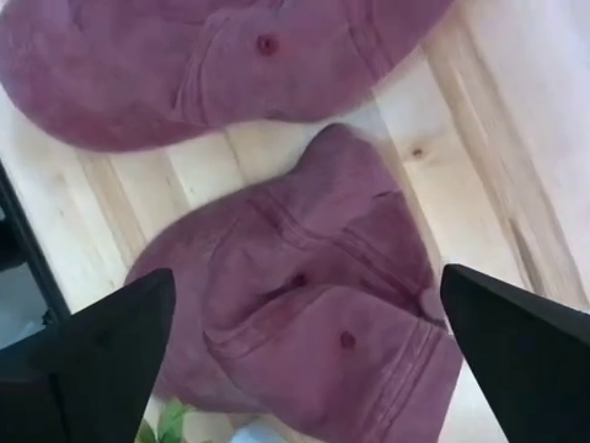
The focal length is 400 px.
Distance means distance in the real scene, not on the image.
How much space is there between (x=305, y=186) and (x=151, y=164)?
12.6 cm

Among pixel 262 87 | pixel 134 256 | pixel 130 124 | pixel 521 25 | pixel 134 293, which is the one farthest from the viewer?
pixel 134 256

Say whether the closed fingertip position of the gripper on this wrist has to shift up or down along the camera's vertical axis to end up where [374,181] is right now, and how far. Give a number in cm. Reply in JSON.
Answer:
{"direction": "up", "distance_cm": 3.7}

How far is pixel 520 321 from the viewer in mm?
79

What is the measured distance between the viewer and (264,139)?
242 mm

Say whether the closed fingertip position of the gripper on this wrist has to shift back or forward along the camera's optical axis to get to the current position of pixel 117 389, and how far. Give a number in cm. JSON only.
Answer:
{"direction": "back", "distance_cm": 3.5}

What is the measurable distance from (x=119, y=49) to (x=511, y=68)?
0.20 m

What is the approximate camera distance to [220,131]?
0.25 metres

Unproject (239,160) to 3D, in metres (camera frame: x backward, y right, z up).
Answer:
(-0.249, -0.035, 0.038)

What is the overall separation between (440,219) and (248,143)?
120mm

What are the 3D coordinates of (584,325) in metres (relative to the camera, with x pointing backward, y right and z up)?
(-0.072, 0.051, -0.018)

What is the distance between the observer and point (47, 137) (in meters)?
0.29

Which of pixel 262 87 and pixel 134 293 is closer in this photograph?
pixel 134 293

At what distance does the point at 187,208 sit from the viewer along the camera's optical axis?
26.6 cm

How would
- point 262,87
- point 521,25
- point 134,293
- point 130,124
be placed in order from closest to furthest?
1. point 134,293
2. point 262,87
3. point 521,25
4. point 130,124

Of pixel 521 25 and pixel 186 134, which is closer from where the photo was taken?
pixel 521 25

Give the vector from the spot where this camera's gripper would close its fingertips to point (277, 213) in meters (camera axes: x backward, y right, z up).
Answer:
(-0.094, -0.016, 0.022)

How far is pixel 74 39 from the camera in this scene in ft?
0.68

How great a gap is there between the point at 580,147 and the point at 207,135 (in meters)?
0.20

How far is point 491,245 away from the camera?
0.715ft

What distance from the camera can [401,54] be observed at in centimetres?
18.2

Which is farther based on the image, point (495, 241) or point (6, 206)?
point (6, 206)

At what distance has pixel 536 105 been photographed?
20.0 cm

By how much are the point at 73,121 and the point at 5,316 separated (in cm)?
169.1

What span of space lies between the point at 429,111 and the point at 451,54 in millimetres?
29

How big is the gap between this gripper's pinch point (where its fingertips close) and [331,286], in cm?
10.3

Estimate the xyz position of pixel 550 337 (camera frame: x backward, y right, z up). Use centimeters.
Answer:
(-7.2, 4.5, -2.1)
